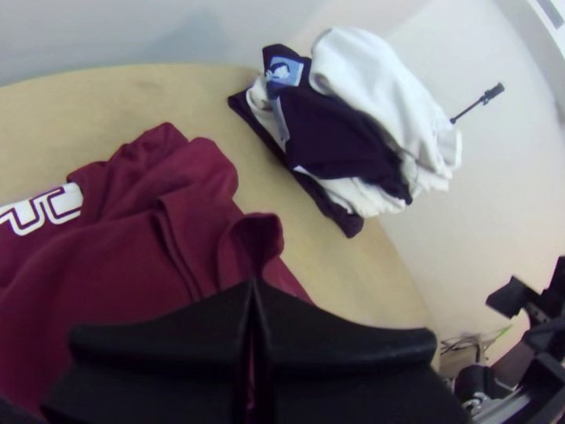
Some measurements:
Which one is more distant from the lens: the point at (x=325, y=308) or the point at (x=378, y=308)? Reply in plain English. I'd go with the point at (x=378, y=308).
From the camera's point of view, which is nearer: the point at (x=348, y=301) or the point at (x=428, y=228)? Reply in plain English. Should be the point at (x=348, y=301).
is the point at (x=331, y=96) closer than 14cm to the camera no
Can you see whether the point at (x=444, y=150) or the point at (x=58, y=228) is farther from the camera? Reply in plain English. That's the point at (x=444, y=150).
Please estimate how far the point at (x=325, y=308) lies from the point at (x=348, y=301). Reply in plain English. My estimate is 5.5cm.
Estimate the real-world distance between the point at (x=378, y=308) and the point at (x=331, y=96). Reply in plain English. Roughly 29.9cm in a straight line.
